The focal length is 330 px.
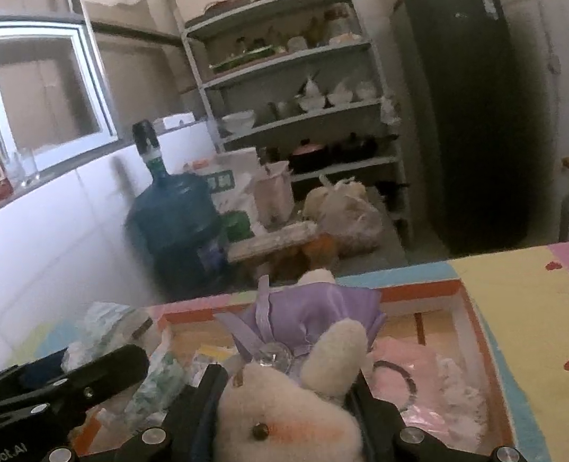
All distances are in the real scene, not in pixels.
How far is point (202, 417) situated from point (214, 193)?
1.227 meters

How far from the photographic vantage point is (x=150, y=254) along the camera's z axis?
1.035m

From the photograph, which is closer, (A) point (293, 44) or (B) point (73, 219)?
(B) point (73, 219)

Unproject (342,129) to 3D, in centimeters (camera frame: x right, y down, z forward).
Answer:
(35.6, -64.5, 196.4)

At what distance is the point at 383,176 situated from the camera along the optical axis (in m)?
1.880

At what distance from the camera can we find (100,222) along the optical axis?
2.745 feet

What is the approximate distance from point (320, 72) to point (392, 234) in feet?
4.250

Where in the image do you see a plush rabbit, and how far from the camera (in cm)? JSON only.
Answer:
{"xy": [286, 445], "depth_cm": 6.9}

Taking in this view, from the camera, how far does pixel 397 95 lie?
181.1 cm

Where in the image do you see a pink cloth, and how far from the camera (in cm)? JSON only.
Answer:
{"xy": [430, 377], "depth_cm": 16.7}

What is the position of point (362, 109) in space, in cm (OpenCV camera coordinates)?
(46.6, -76.0, 188.2)

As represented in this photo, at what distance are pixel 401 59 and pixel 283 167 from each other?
1.109 metres

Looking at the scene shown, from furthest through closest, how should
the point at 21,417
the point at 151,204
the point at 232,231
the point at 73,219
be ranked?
1. the point at 232,231
2. the point at 151,204
3. the point at 73,219
4. the point at 21,417

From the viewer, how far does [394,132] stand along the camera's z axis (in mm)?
1706

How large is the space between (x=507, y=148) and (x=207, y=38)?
1.881 metres

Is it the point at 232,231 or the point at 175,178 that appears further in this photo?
the point at 232,231

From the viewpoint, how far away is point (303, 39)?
1768 millimetres

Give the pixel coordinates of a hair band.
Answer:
[393, 381]

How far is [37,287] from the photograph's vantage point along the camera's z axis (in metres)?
0.573

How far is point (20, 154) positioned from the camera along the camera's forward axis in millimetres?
590
